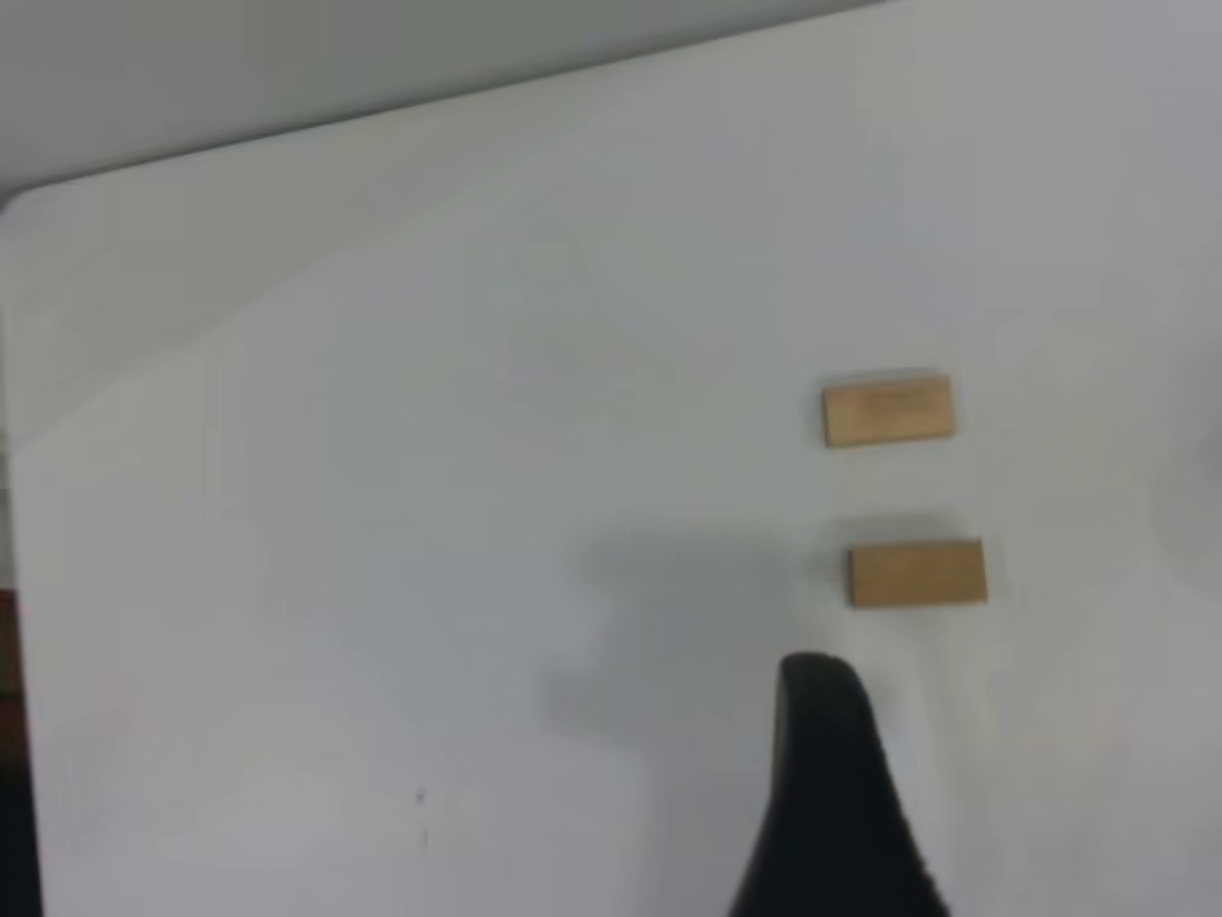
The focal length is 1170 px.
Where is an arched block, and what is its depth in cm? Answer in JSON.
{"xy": [917, 574], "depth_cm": 55.4}
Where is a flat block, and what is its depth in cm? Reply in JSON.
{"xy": [888, 411], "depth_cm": 58.5}
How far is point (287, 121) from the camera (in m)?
0.67
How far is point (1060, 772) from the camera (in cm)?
56.2
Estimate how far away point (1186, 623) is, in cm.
56.4
